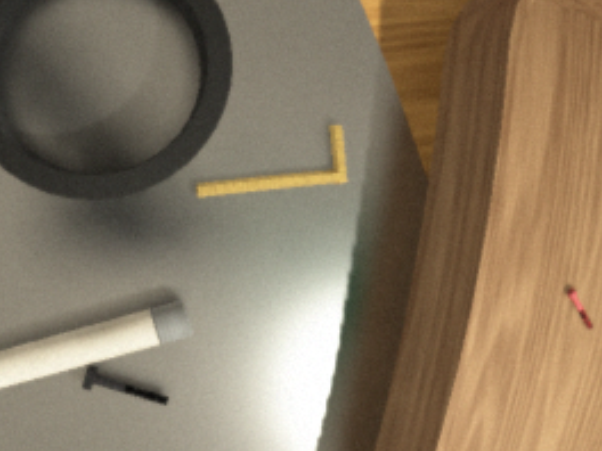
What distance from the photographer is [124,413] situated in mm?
240

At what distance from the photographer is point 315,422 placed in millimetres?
262

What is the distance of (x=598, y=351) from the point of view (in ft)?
0.96

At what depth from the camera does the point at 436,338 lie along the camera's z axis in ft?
0.78

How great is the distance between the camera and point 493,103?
21.8cm

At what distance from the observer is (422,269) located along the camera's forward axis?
0.843ft

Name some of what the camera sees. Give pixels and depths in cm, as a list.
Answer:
- bolt (117, 386): 23.2 cm
- hex key (286, 178): 24.2 cm
- marker (49, 356): 21.7 cm

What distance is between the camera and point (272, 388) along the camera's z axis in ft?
0.84
